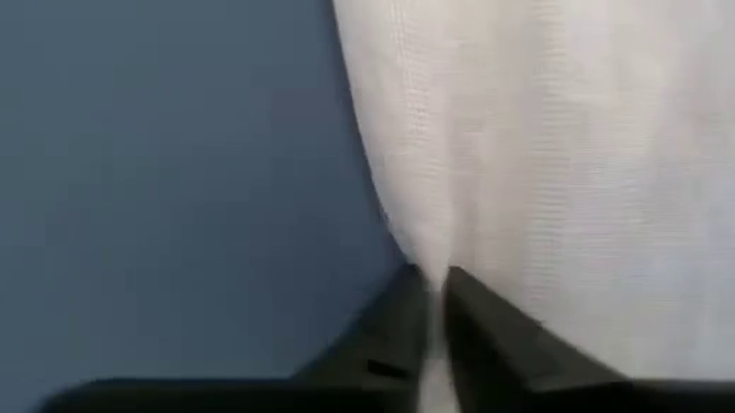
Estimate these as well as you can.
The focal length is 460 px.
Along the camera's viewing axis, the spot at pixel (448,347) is 9cm out.
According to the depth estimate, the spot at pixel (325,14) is 11cm from the camera.
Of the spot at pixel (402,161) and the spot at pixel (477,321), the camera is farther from the spot at pixel (402,161).
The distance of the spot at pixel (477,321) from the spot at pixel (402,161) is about 4cm.
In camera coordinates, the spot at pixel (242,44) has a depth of 11cm.
